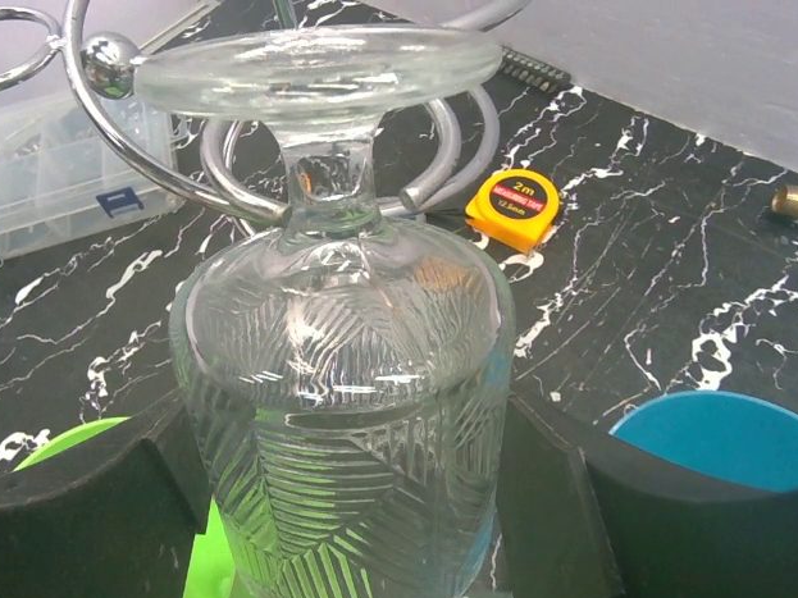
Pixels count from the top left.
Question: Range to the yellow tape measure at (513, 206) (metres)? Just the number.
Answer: 0.387

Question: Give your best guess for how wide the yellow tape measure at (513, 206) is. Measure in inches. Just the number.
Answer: 2.2

